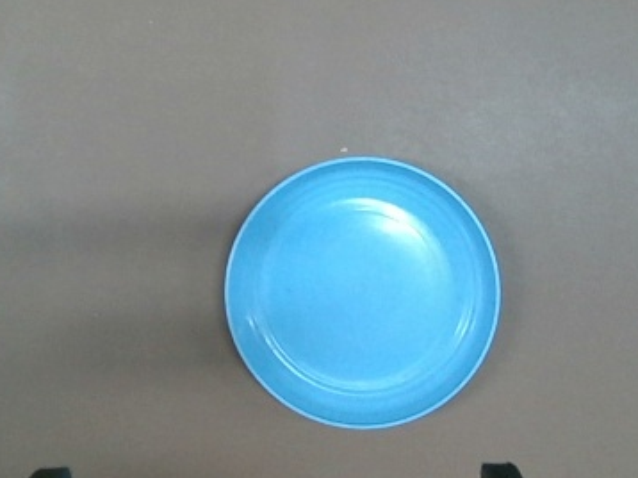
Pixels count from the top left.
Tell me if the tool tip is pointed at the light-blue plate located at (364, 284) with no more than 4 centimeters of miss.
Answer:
no
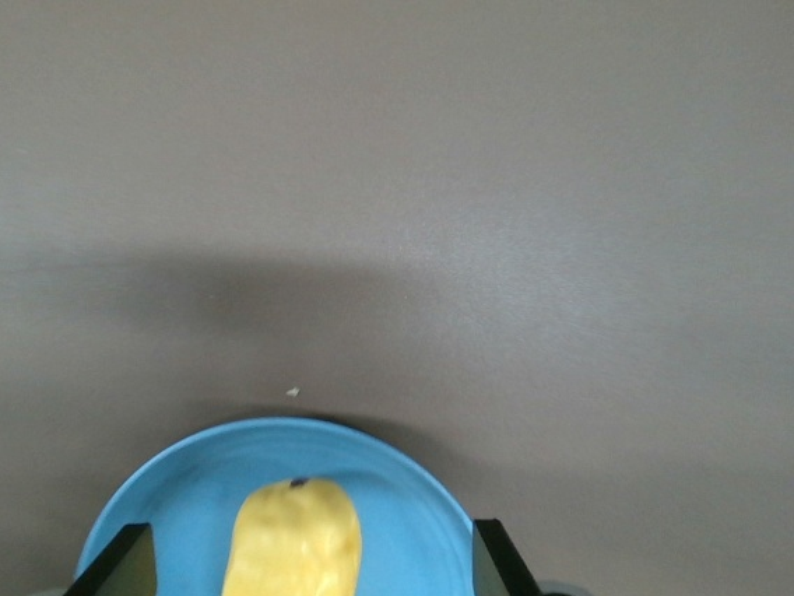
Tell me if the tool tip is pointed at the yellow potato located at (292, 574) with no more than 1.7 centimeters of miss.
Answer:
no
